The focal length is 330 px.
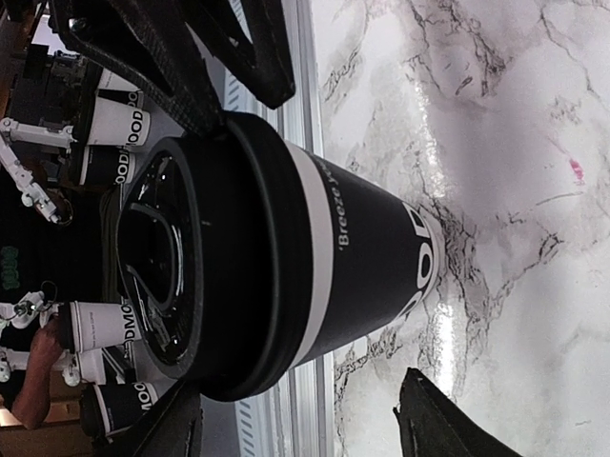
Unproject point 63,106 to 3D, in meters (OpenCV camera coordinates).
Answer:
(-2.197, -1.131, 2.404)

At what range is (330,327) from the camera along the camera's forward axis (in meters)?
0.09

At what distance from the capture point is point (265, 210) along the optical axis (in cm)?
7.1

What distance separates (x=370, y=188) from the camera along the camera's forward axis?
117 millimetres

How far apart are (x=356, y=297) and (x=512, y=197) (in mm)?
92

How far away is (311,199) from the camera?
3.14 inches

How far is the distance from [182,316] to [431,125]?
0.15 meters

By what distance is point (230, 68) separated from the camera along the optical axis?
0.10 metres

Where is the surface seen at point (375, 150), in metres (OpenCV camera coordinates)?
(0.045, -0.043, 0.182)

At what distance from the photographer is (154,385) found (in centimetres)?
45.8

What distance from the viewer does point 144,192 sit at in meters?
0.10

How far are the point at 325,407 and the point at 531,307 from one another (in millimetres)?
149

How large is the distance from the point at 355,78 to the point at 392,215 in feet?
0.39

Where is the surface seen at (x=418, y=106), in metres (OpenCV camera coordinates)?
(0.066, -0.065, 0.161)

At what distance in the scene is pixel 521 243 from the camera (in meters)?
0.12

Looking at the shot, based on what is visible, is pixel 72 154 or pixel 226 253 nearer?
pixel 226 253

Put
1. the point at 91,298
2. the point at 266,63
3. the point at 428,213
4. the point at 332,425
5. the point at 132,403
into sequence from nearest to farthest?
the point at 266,63
the point at 428,213
the point at 332,425
the point at 132,403
the point at 91,298

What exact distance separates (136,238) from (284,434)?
0.700ft

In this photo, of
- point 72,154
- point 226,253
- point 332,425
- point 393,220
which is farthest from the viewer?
point 72,154

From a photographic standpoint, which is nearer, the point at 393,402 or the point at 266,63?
the point at 266,63

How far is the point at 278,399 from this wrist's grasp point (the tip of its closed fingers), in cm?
16.8

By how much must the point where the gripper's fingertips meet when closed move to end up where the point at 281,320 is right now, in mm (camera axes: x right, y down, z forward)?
(-5, -31, -24)

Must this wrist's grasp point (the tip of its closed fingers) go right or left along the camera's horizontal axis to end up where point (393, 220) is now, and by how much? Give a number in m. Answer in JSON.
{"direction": "right", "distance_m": 0.033}

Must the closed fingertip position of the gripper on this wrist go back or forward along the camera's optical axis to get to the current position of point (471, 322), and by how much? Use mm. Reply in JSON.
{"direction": "forward", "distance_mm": 44}

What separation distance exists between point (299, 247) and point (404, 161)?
0.385ft

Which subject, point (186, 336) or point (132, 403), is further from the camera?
point (132, 403)

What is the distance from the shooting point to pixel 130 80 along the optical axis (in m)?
0.09
